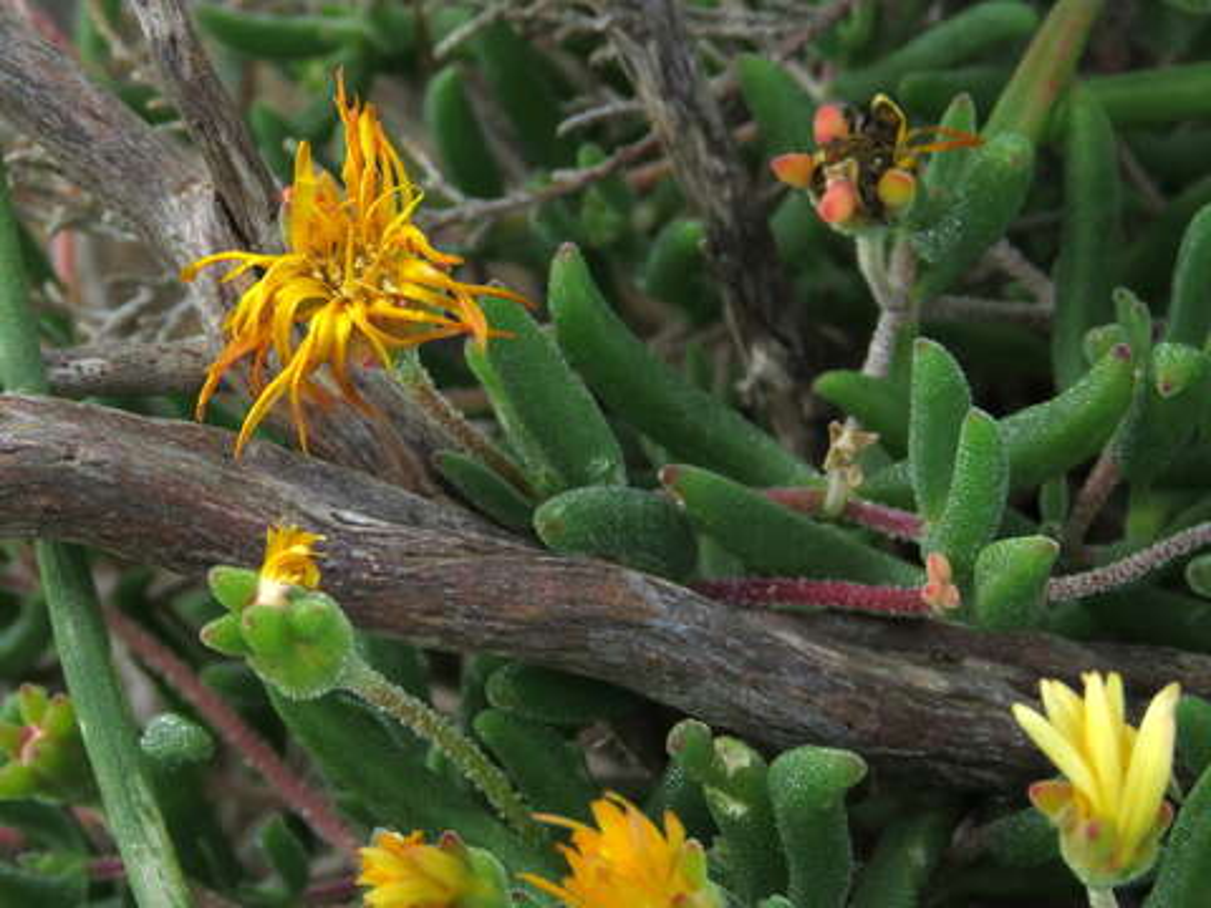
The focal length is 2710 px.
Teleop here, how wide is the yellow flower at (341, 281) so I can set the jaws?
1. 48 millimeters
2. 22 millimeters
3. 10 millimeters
2

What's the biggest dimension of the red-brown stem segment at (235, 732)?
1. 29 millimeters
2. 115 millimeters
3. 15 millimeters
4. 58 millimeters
1

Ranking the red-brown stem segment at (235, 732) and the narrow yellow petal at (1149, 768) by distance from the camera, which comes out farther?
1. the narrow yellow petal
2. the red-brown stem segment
2

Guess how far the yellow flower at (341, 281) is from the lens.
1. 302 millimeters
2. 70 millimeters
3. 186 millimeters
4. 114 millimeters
3

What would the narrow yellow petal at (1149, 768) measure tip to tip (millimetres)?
10 millimeters

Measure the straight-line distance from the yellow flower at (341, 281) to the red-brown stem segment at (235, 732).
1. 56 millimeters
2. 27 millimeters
1

